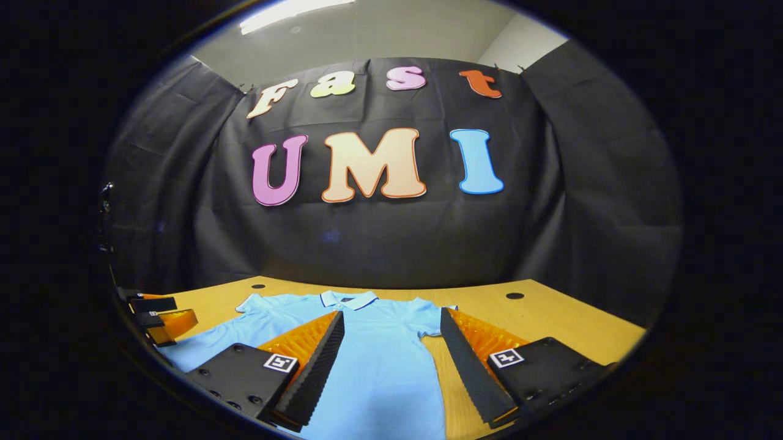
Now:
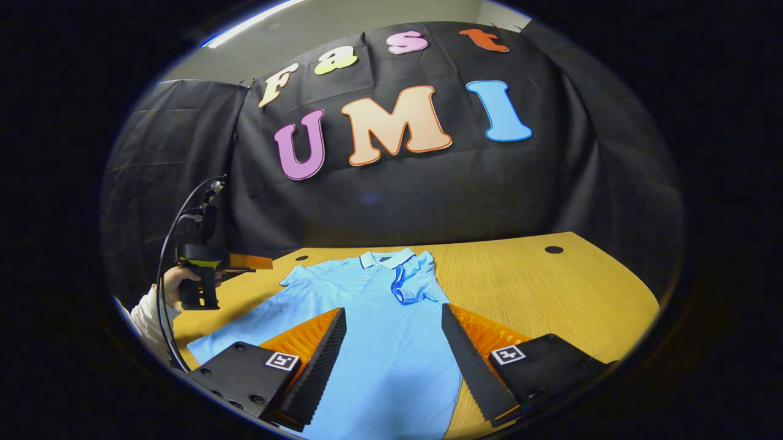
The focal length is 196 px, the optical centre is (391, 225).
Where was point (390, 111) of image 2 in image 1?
[372, 150]
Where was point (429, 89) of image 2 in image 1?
[414, 133]
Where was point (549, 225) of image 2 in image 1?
[508, 275]
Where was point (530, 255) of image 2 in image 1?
[491, 300]
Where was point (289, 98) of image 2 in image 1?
[278, 115]
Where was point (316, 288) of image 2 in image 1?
[275, 319]
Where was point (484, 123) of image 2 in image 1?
[460, 173]
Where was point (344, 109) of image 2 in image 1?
[327, 139]
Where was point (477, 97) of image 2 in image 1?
[458, 146]
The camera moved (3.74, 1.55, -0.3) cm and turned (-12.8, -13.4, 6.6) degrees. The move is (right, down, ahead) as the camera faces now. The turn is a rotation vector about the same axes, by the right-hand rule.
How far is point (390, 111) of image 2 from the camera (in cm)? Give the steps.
Match in image 1: (372, 150)
Lens distortion: too large to triangulate
Depth ≈ 58.1 cm
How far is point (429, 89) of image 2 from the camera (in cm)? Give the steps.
Match in image 1: (414, 133)
Lens distortion: too large to triangulate
Depth ≈ 52.3 cm
